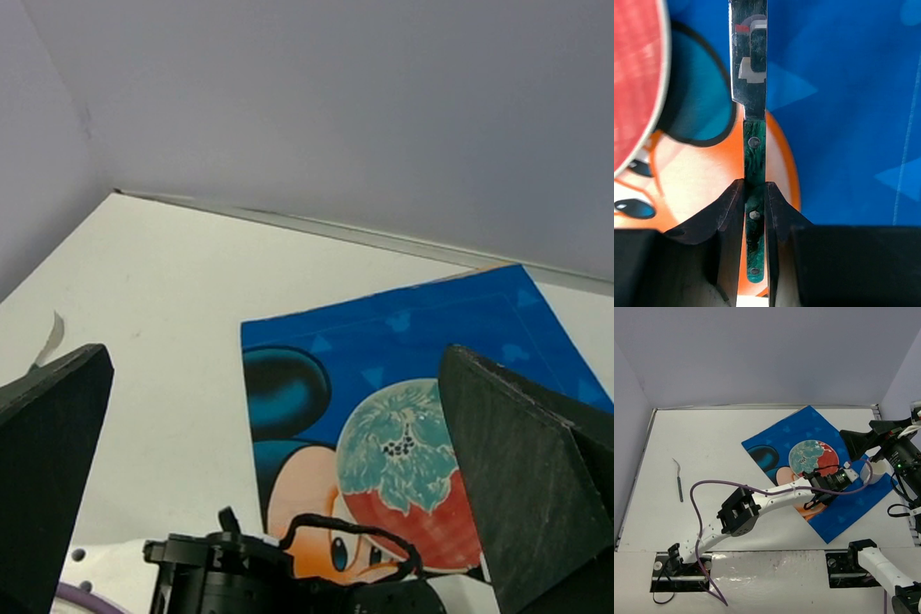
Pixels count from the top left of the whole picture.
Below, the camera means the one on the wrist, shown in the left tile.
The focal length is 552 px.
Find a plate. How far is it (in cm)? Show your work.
Pixel: (416, 472)
Endpoints: (376, 393), (419, 553)
Apparent size = √((419 - 376)² + (553 - 393)²) = 166 px
Actual size ≈ 17.9 cm
Distance = focal length · actual size / apparent size = 552 · 17.9 / 166 = 59.5 cm
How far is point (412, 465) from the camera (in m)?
0.60
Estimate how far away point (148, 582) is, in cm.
29.2
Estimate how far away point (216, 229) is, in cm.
97.1
